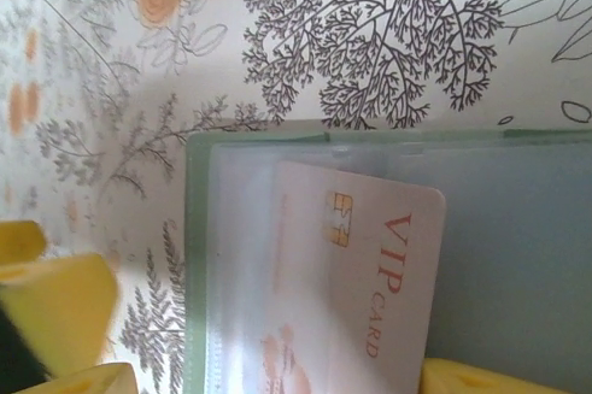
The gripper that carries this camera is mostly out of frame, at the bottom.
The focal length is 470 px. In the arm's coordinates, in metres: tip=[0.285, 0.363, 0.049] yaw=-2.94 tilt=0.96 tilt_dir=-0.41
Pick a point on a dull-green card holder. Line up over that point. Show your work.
Dull-green card holder: at (555, 264)
Spot straight below the gripper: (334, 364)
Gap right in the picture ≈ 0.041 m
Gap up in the picture ≈ 0.023 m
Picture right, in the arm's axes = (cos(yaw), sin(yaw)) = (cos(-2.94), sin(-2.94)) = (-0.980, -0.200)
Picture up, in the arm's axes = (-sin(yaw), cos(yaw)) = (0.200, -0.980)
Move = gap right × picture right + gap up × picture up = 0.041 × (-0.980, -0.200) + 0.023 × (0.200, -0.980) = (-0.036, -0.031) m
Target = tip + move = (0.285, 0.363) + (-0.036, -0.031) = (0.249, 0.332) m
Distance to move = √((-0.036)² + (-0.031)²) = 0.048 m
Lined up before moving (within 0.02 m)? 0.048 ≥ 0.02, so no
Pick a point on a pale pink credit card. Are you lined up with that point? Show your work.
Pale pink credit card: at (362, 276)
Spot straight below the gripper: (334, 364)
Gap right in the picture ≈ 0.010 m
Gap up in the picture ≈ 0.020 m
Picture right, in the arm's axes = (cos(yaw), sin(yaw)) = (cos(-2.94), sin(-2.94)) = (-0.980, -0.200)
Picture up, in the arm's axes = (-sin(yaw), cos(yaw)) = (0.200, -0.980)
Move = gap right × picture right + gap up × picture up = 0.010 × (-0.980, -0.200) + 0.020 × (0.200, -0.980) = (-0.006, -0.022) m
Target = tip + move = (0.285, 0.363) + (-0.006, -0.022) = (0.279, 0.341) m
Distance to move = √((-0.006)² + (-0.022)²) = 0.023 m
Lined up (within 0.02 m)? 0.023 ≥ 0.02, so no
